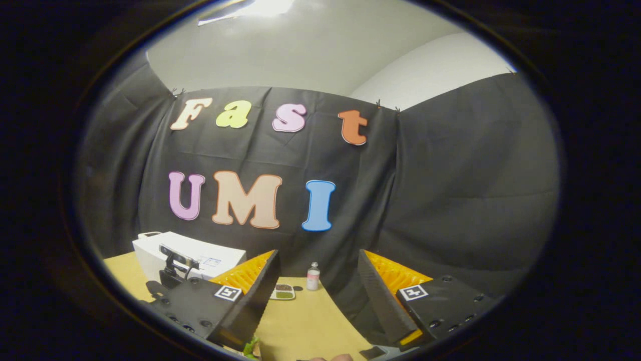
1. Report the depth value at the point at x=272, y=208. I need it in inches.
About 31.0 in
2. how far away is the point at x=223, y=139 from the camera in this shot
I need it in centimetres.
About 74.3 cm
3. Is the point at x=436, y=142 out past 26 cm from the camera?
Yep
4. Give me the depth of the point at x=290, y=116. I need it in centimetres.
About 87.3 cm
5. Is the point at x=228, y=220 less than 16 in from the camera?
Nope
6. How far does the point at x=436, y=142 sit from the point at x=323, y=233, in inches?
About 33.1 in
